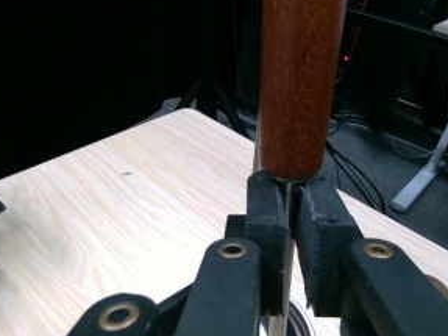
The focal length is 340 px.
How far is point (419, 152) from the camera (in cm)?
201.9
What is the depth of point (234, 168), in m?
0.57
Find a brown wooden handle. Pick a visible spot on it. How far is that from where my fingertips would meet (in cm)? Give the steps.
Where the fingertips would meet: at (283, 196), depth ≈ 11.2 cm
Brown wooden handle: at (302, 11), depth ≈ 7.4 cm
Forward = object depth − fingertip depth = 7.4 − 11.2 = -3.8 cm
Right of the fingertips ≈ 0.1 cm
Down from the fingertips ≈ -4.3 cm
Total distance = √(forward² + right² + down²) = √((-3.8)² + 0.1² + (-4.3)²) = 5.7 cm
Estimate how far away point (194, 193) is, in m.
0.52
